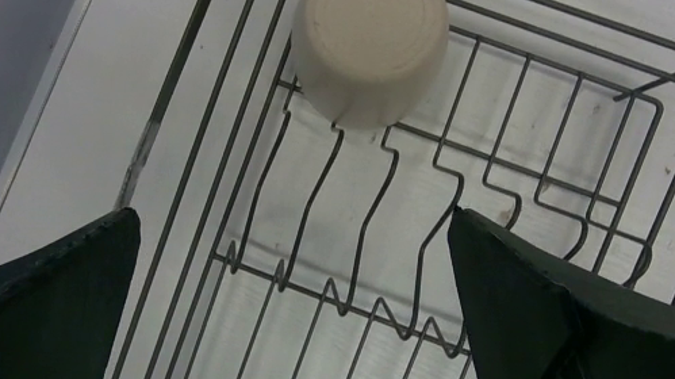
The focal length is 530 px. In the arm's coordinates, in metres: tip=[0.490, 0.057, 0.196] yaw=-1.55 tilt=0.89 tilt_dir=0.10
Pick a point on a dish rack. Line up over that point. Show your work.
Dish rack: at (292, 347)
Going straight down, the gripper lands at: (329, 213)
Gap right in the image ≈ -0.024 m
Gap up in the image ≈ -0.085 m
Image right, in the arm's axes = (cos(yaw), sin(yaw)) = (cos(-1.55), sin(-1.55)) = (0.021, -1.000)
Image up, in the arm's axes = (-sin(yaw), cos(yaw)) = (1.000, 0.021)
Move = gap right * image right + gap up * image up = -0.024 * (0.021, -1.000) + (-0.085) * (1.000, 0.021) = (-0.086, 0.022) m
Goal = tip + move = (0.490, 0.057) + (-0.086, 0.022) = (0.404, 0.079) m
Length of the move = sqrt((-0.086)^2 + 0.022^2) = 0.089 m
Lined up already (within 0.02 m)? 0.089 >= 0.02, so no
